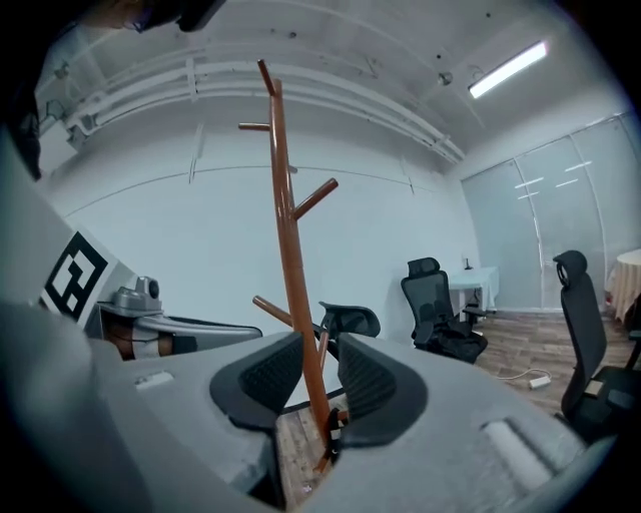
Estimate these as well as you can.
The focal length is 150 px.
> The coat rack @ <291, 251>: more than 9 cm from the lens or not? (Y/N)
Y.
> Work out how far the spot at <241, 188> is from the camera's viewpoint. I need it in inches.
40.2 in.
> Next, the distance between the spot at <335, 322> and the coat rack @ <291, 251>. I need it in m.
0.514 m.
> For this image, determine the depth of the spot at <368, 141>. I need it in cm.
159.1 cm.
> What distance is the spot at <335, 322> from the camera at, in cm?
62.5 cm.
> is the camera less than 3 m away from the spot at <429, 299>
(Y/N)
Y.
